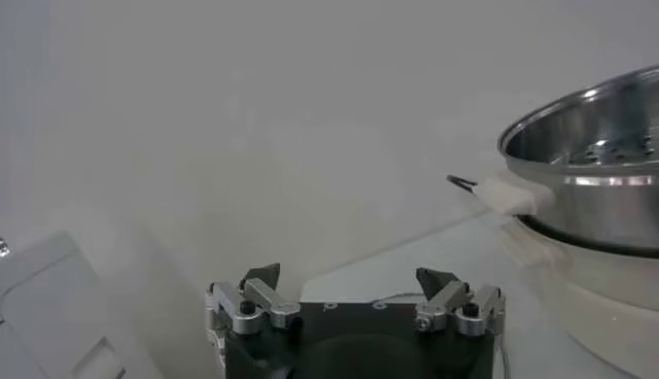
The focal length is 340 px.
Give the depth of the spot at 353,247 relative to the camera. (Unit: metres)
0.730 metres

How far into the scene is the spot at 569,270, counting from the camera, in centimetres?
30.9 centimetres

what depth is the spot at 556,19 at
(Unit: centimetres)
58.6 centimetres

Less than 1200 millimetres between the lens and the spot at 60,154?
Yes

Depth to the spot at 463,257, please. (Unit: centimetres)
60.9 centimetres

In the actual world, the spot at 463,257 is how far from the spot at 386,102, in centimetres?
31.6 centimetres

